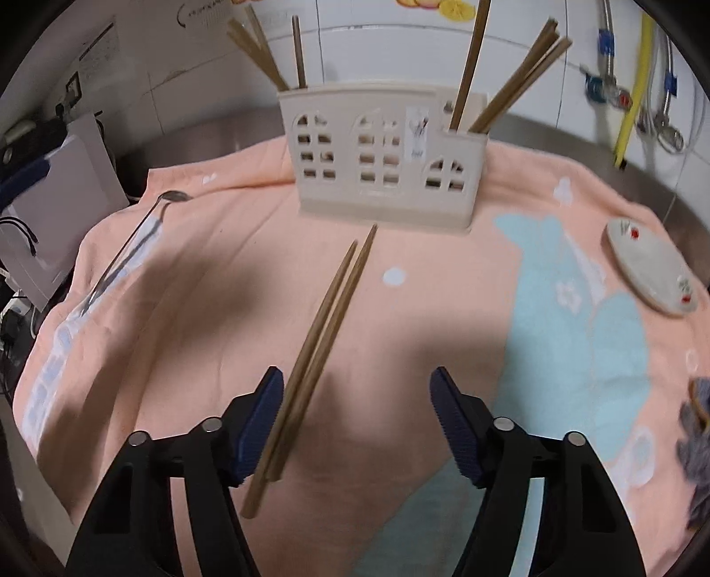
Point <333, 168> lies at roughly 24.0 cm from the camera.
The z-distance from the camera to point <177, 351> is 18.5 cm.
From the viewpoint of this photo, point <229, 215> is 31.0 cm away.
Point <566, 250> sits 24.3 cm from the camera.
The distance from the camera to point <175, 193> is 32.0 cm.
